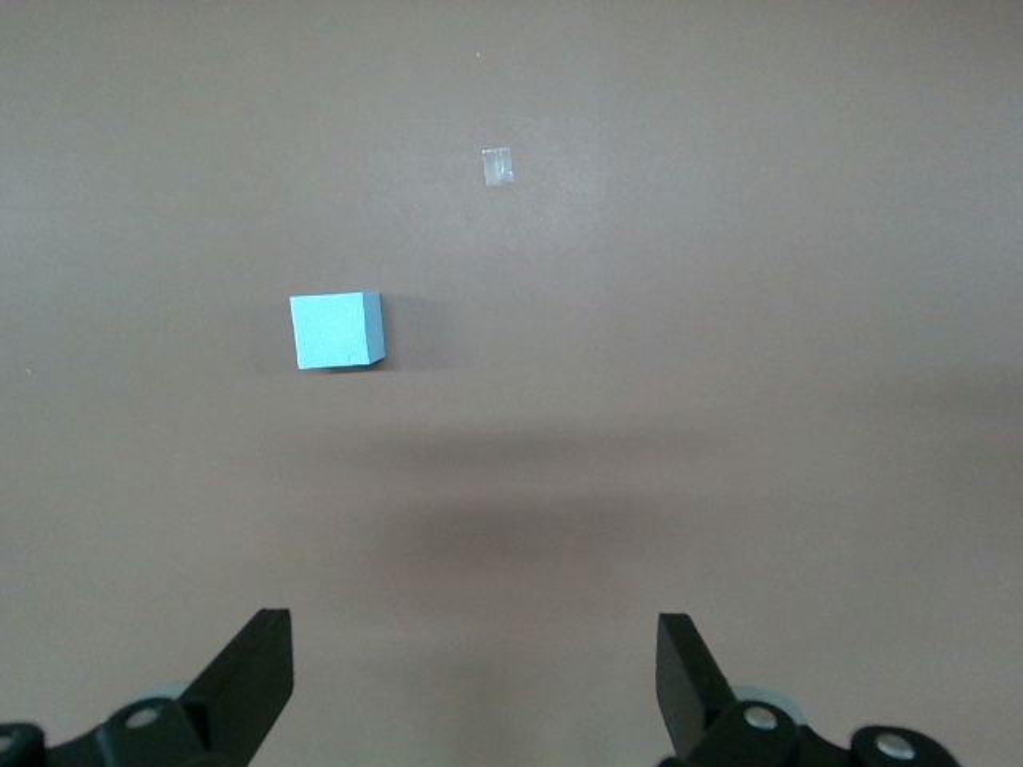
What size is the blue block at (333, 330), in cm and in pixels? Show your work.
Physical span ≈ 7.1 cm
Edge pixels: (295, 333), (381, 327)
Span in the image = √((381 - 295)² + (333 - 327)²) = 86 px
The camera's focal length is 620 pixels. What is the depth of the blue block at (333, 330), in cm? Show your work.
Distance from the camera = focal length · physical span / span in the image = 620 · 7.1 / 86 = 51.2 cm
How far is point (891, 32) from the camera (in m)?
0.508
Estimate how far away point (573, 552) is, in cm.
60.0
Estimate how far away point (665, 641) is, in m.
0.143
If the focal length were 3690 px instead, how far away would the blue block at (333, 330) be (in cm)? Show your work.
Distance from the camera = focal length · physical span / span in the image = 3690 · 7.1 / 86 = 304.6 cm
